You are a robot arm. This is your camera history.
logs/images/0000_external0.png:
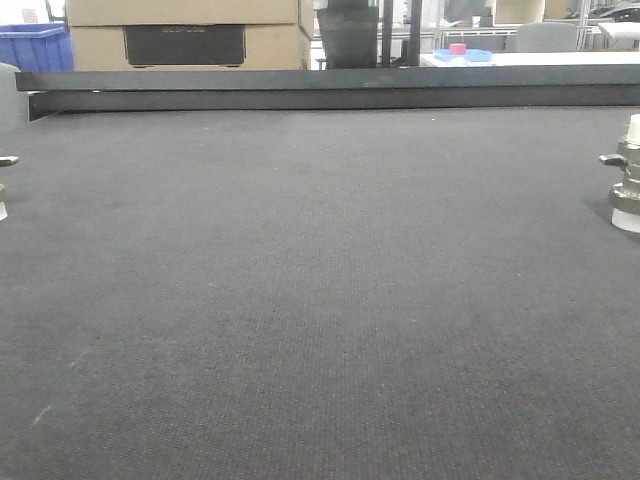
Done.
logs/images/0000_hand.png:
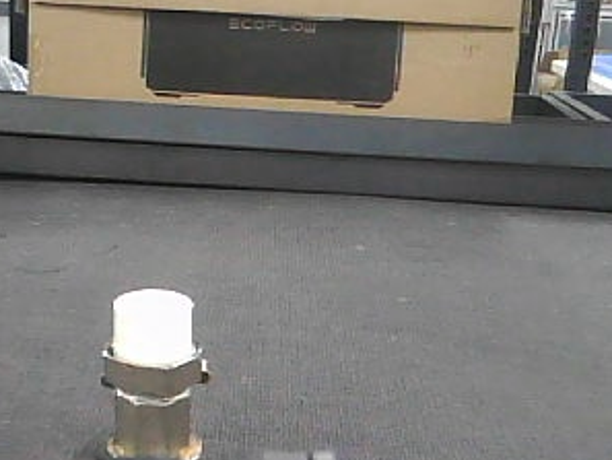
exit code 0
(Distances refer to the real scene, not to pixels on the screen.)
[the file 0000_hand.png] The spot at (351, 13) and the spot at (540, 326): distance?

352mm.

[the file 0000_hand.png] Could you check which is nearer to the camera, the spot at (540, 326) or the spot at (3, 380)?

The spot at (3, 380).

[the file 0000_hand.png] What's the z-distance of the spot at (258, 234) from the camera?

832mm.

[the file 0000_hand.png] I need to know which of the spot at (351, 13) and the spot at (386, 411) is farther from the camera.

The spot at (351, 13).

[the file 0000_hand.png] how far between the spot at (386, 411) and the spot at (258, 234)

319mm.

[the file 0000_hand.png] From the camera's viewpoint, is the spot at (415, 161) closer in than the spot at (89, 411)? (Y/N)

N.

